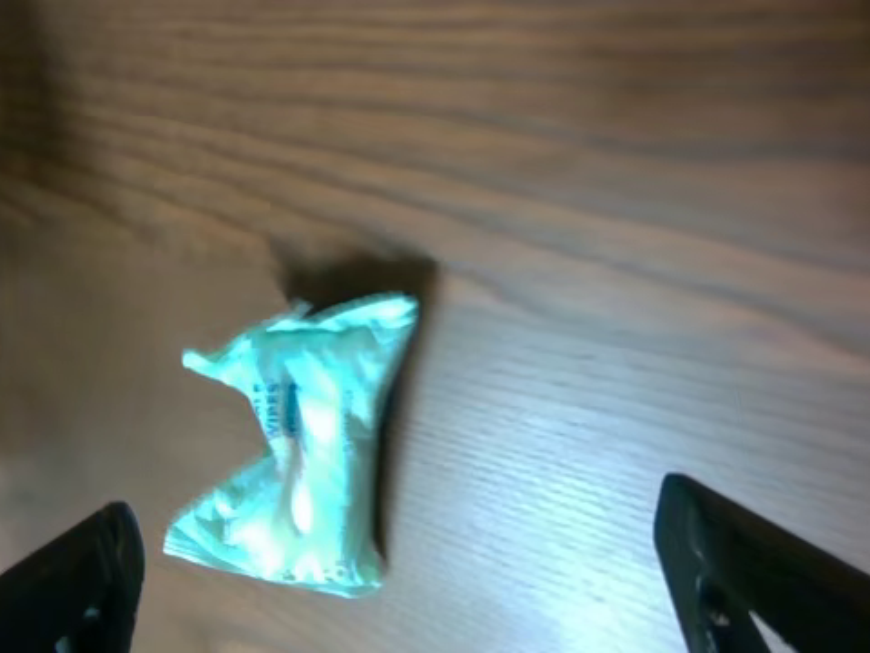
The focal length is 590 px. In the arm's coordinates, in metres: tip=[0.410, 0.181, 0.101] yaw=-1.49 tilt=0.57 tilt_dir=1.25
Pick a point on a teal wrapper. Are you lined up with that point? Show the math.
Teal wrapper: at (280, 526)
Where the gripper would land: (556, 372)
Error right in the picture ≈ -0.084 m
Error up in the picture ≈ -0.062 m
Picture right, in the arm's axes = (cos(yaw), sin(yaw)) = (cos(-1.49), sin(-1.49)) = (0.081, -0.997)
Picture up, in the arm's axes = (-sin(yaw), cos(yaw)) = (0.997, 0.081)
Move = error right · picture right + error up · picture up = -0.084 · (0.081, -0.997) + (-0.062) · (0.997, 0.081) = (-0.069, 0.079) m
Target = tip + move = (0.410, 0.181) + (-0.069, 0.079) = (0.341, 0.260) m
Length of the move = √((-0.069)² + 0.079²) = 0.105 m
Lined up (within 0.02 m)? 0.105 ≥ 0.02, so no
